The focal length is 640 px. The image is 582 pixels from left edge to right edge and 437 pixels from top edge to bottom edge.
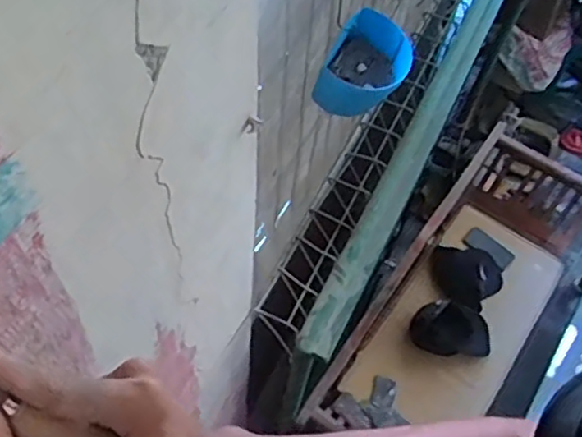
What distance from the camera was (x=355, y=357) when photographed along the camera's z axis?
2134 millimetres

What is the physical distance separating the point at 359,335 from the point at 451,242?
0.510m

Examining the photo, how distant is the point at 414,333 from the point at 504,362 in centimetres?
28.7

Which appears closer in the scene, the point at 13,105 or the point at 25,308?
the point at 13,105

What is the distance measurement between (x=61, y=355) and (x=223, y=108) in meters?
0.292

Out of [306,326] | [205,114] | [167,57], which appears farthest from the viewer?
[306,326]

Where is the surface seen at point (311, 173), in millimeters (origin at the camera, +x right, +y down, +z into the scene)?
(47, -107, 1515)

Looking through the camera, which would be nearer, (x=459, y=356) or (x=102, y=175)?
(x=102, y=175)

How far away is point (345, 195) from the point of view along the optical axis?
148.0 centimetres

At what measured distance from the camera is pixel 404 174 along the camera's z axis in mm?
1473

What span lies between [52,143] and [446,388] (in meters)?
1.908

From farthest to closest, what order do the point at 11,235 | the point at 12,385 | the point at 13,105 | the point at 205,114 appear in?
1. the point at 205,114
2. the point at 11,235
3. the point at 13,105
4. the point at 12,385

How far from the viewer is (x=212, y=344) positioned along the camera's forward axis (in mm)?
1113

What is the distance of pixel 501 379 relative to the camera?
2162mm

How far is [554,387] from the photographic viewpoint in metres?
2.256

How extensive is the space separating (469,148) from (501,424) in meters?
2.418

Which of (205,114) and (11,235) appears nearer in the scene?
(11,235)

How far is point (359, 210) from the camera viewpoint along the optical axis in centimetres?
147.7

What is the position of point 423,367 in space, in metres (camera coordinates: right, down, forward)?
(0.422, 0.476, 2.142)

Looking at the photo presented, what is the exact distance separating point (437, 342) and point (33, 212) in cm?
189.5

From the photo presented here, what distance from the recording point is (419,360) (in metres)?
2.146

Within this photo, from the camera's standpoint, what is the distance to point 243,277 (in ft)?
3.537

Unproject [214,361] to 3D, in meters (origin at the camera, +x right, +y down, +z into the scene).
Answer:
(-0.139, 0.255, 1.168)
